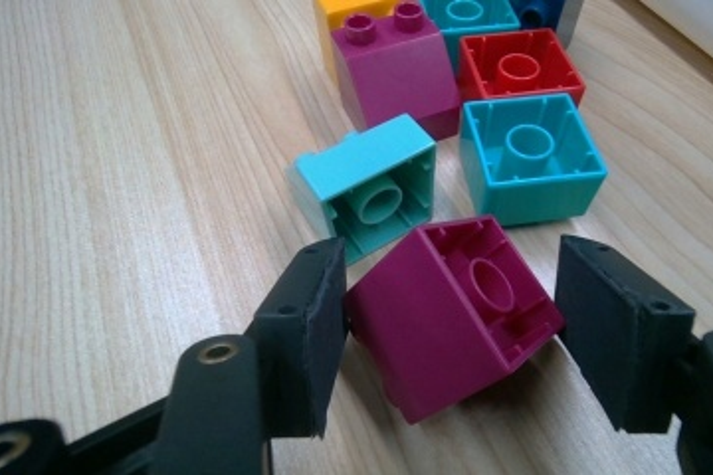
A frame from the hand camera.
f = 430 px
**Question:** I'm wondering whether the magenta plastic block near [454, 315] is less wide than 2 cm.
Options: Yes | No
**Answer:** No

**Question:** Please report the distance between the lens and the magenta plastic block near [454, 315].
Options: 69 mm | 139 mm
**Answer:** 69 mm

